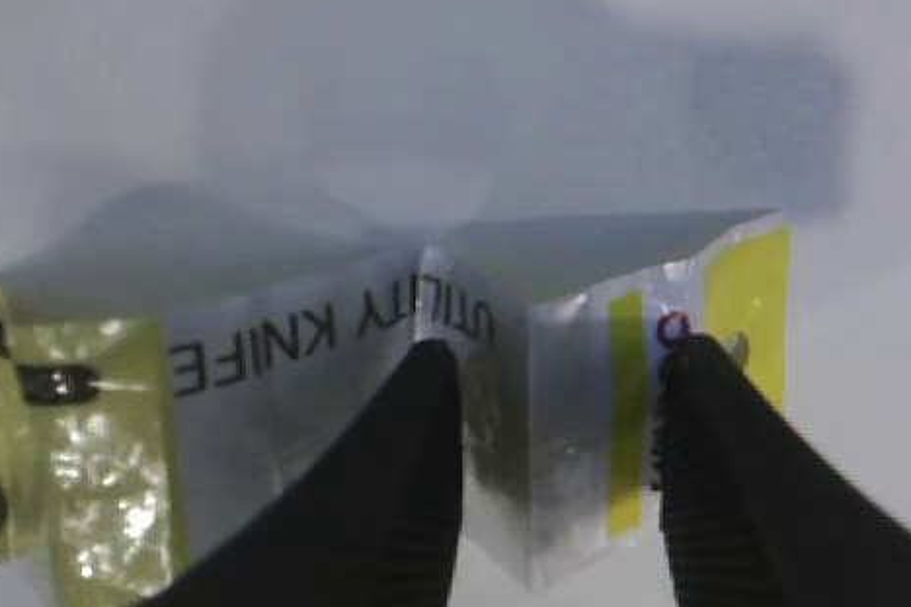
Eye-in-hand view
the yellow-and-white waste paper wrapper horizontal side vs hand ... Left.
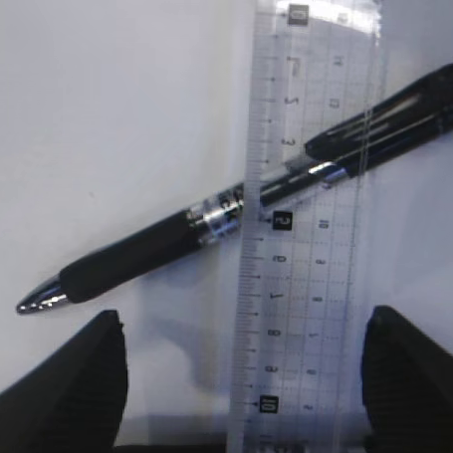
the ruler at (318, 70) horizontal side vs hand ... Right.
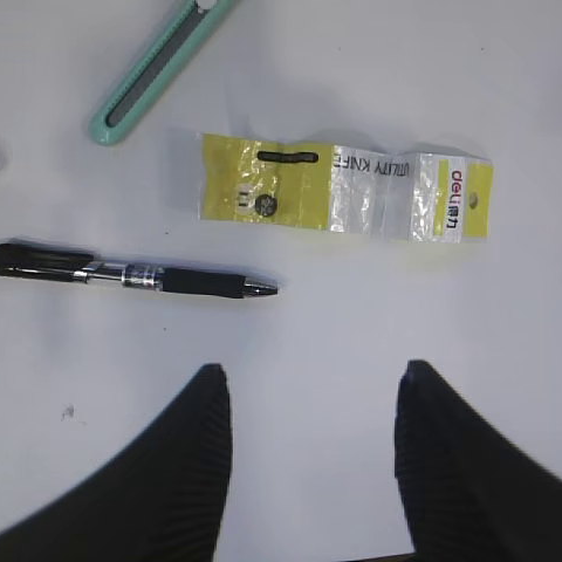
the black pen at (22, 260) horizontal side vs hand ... Left.
